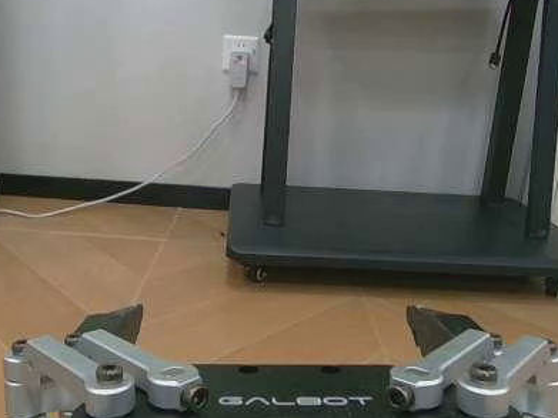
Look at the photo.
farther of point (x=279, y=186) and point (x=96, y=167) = point (x=96, y=167)
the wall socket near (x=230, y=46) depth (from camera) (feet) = 4.3
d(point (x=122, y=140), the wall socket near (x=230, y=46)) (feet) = 1.2
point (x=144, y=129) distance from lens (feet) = 4.5
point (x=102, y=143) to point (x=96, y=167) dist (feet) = 0.2
